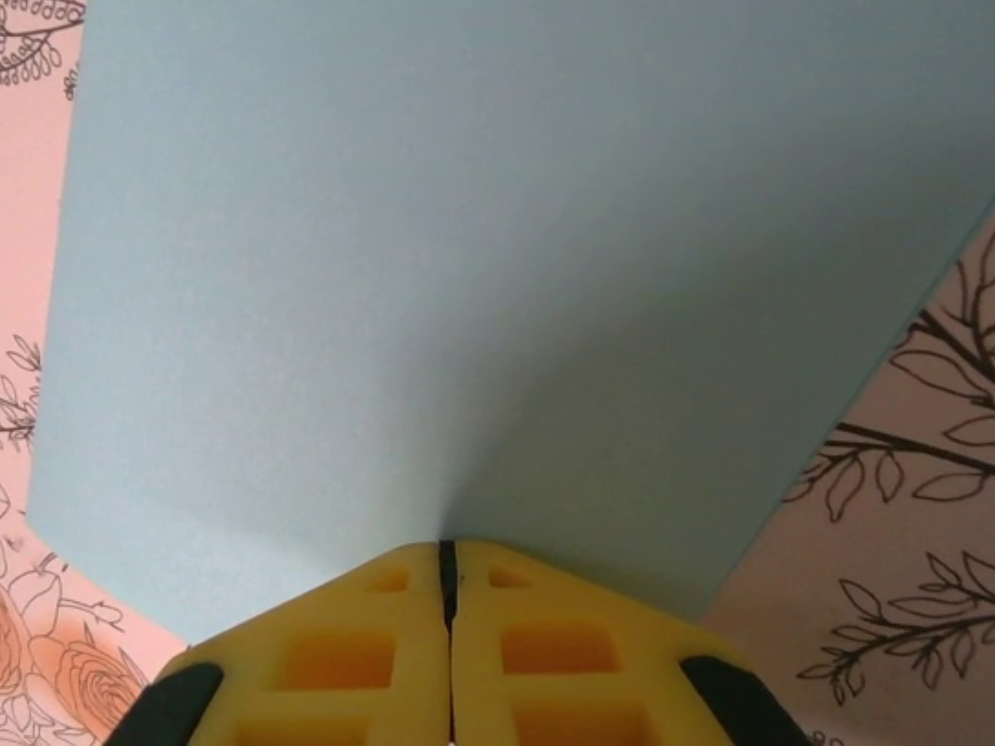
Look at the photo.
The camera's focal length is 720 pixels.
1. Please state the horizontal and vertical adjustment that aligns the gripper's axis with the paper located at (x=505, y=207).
0.6 centimetres right and 4.9 centimetres up should do it.
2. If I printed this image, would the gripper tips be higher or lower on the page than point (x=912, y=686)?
The gripper tips are higher in the image.
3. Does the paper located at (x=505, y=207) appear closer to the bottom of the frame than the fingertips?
No.
